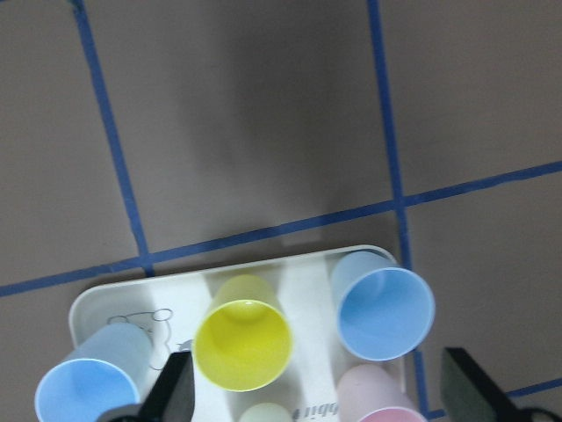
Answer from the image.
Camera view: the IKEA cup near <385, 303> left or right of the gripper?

right

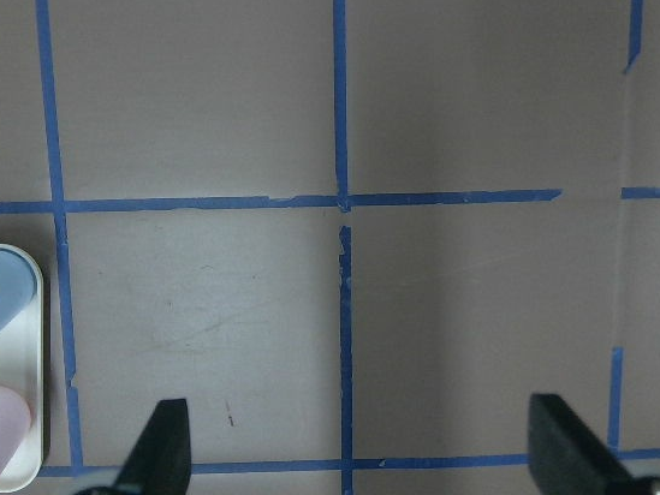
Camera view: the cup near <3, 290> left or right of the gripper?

left

